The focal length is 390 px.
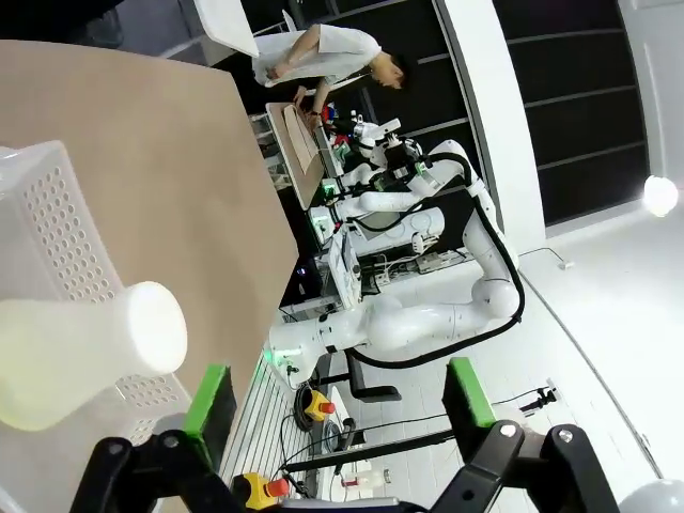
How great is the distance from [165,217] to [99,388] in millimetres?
369

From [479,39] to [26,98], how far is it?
5.048m

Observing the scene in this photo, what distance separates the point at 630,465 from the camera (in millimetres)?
1933

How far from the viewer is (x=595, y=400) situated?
8.447 ft

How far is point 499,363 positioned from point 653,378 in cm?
152.7

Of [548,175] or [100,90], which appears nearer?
[100,90]

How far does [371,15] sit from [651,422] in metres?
5.335

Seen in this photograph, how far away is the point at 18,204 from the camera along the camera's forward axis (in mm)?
261

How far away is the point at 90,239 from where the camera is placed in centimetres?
28.2

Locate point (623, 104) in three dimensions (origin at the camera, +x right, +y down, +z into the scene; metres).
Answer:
(4.123, -2.314, 4.186)

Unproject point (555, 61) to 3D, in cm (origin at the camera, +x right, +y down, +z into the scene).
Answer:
(285.9, -268.2, 407.7)

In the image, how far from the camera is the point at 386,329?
39.19 inches

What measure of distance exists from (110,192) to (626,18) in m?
6.207

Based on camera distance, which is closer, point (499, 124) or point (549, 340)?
point (549, 340)

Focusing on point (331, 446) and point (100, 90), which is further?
point (331, 446)

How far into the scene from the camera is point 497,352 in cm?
353.0

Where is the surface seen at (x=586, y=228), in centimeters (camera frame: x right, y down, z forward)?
(368.1, -52.6, 495.3)

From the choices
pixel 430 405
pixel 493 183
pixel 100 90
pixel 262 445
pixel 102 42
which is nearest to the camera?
pixel 100 90

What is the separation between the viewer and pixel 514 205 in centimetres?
500.1

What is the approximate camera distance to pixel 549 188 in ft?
16.048

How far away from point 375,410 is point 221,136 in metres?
3.117

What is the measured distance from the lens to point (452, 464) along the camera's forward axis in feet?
8.541

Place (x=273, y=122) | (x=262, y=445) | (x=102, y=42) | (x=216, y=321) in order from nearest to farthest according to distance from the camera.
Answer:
(x=216, y=321) → (x=262, y=445) → (x=102, y=42) → (x=273, y=122)
